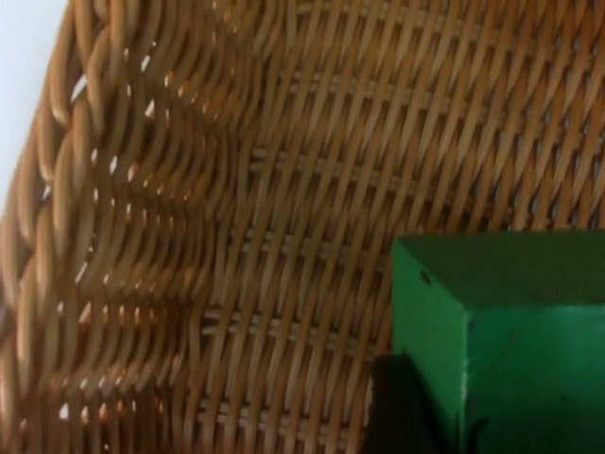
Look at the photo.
Input: Depth check: is the point at 299,52 in front of the green cube at 505,345 from the camera's point of view? Reply YES or NO.
Output: NO
Input: Depth check: is the point at 589,281 in front of the point at 425,48 from the camera's point of view? Reply YES or NO.
Output: YES
Input: Depth check: is the point at 294,131 in front of the point at 31,346 from the camera's point of view? Reply YES or NO.
Output: NO
Input: For this image, determine the depth of the point at 390,153.
Output: 16.1 centimetres
Input: Could you estimate how far the point at 136,386 is from the camera?
Output: 14.3 centimetres
Input: how far apart the point at 589,281 and the green cube at 505,345
Output: 1.9 centimetres
